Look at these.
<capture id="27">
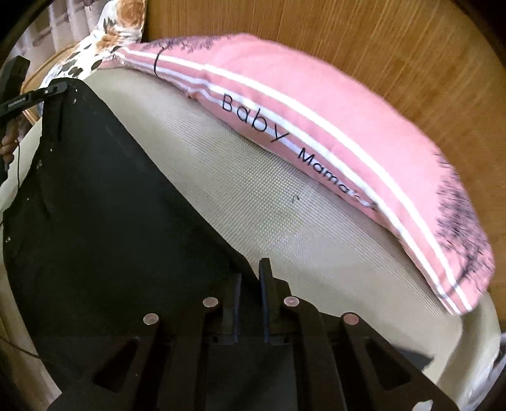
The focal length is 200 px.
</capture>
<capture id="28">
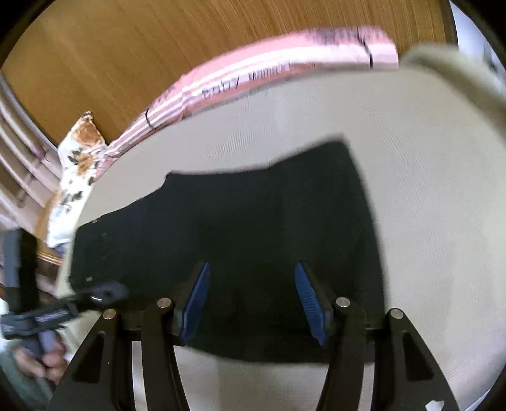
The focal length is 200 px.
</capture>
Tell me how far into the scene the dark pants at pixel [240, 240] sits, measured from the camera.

Somewhere near 195mm.

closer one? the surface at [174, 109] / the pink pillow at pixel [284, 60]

The closer one is the pink pillow at pixel [284, 60].

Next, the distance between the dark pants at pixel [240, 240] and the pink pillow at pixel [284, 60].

roughly 378mm

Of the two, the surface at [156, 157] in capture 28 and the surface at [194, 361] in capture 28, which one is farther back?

The surface at [156, 157] in capture 28 is further.

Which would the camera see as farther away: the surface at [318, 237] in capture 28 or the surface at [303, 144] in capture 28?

The surface at [303, 144] in capture 28 is the more distant one.

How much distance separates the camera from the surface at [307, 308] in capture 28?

About 87mm from the camera.

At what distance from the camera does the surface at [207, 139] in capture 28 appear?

It's 338mm away.

